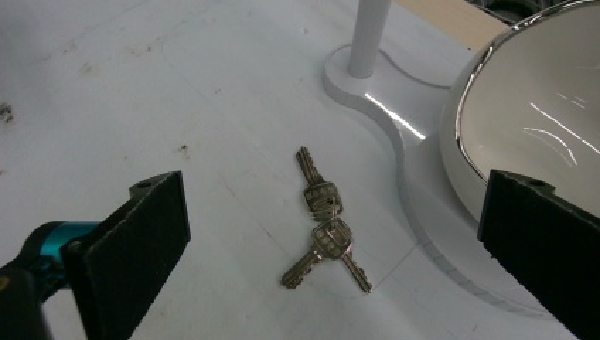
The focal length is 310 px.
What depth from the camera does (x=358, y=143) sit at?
232 millimetres

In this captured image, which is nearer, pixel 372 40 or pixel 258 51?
pixel 372 40

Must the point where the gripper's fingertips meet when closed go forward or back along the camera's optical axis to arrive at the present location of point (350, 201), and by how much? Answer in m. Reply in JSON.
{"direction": "forward", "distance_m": 0.101}

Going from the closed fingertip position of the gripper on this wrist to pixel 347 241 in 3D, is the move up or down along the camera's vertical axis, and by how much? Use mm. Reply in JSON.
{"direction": "down", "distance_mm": 37}

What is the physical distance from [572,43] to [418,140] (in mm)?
95

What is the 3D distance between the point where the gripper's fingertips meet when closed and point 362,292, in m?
0.106

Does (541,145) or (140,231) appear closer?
(140,231)

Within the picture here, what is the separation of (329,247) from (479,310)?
0.319 ft

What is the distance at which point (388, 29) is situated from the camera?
0.282 metres

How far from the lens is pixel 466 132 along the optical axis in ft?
0.653

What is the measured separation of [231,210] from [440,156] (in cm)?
14.9

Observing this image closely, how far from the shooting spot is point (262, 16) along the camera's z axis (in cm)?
29.1

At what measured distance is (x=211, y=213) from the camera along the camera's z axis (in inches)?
8.26

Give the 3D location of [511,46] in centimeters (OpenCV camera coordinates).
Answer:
(11.3, -6.6, 16.1)

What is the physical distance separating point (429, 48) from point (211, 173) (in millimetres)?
217

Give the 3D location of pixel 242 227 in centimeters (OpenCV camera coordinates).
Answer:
(-3.8, 3.8, 20.6)

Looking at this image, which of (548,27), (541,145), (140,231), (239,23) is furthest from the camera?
(239,23)

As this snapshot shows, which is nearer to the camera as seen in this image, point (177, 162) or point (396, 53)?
point (177, 162)

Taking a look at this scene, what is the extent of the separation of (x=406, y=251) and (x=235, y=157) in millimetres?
135

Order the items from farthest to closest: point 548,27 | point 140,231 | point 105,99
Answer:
point 105,99 > point 548,27 > point 140,231

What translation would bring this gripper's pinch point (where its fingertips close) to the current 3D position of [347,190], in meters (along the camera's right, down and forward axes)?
(0.025, 0.006, 0.104)

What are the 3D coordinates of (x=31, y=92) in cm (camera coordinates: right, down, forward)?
(-22.3, -6.5, 25.4)

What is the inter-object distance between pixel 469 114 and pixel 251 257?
16.0 centimetres

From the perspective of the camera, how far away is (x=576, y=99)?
18.2 centimetres

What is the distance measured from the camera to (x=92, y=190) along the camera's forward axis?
217 millimetres

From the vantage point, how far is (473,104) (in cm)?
17.4

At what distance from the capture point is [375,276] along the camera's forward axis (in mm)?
192
